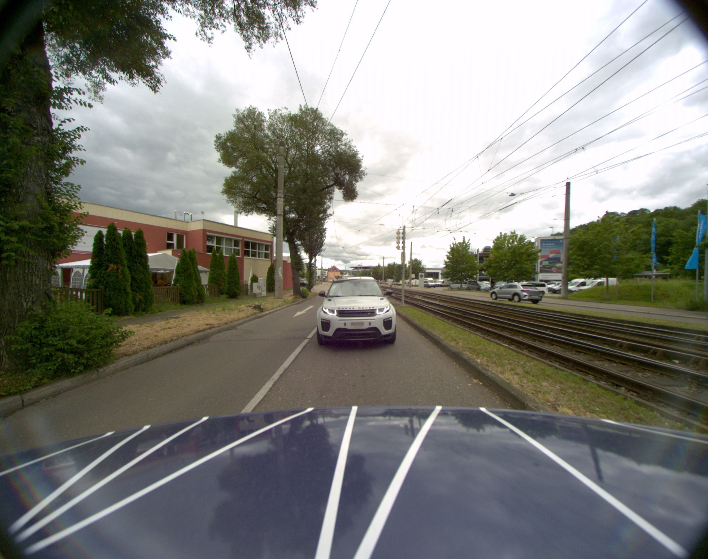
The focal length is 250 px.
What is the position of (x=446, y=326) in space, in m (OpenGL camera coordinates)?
(3.18, -1.55, -8.72)

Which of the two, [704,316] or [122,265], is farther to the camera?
[704,316]

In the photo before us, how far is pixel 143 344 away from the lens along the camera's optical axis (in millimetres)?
5778

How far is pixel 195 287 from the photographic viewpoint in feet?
44.8

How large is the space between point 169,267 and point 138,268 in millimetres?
6309

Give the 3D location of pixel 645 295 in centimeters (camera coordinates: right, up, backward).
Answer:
(2488, -112, -2134)

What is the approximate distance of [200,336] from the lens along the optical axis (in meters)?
7.21

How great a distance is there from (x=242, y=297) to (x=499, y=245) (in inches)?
1240

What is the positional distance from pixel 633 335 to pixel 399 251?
31.2 ft

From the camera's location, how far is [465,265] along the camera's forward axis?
43.4m

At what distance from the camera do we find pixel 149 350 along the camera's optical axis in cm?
560

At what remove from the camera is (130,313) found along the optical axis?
972 centimetres

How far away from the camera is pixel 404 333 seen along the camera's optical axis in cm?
772

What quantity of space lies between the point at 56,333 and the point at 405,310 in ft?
38.3

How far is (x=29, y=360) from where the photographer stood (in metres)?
3.51

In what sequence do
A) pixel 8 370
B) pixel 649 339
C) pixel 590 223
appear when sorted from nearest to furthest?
pixel 8 370 → pixel 649 339 → pixel 590 223

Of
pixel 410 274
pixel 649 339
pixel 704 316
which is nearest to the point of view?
pixel 649 339

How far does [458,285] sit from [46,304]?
5412 cm

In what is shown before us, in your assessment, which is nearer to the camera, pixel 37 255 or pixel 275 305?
pixel 37 255

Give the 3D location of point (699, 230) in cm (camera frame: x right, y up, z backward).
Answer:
(2503, 379, -1810)

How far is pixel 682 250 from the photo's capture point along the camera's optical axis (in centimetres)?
2974

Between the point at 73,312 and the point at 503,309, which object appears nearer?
the point at 73,312

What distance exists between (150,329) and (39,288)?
4.21 m
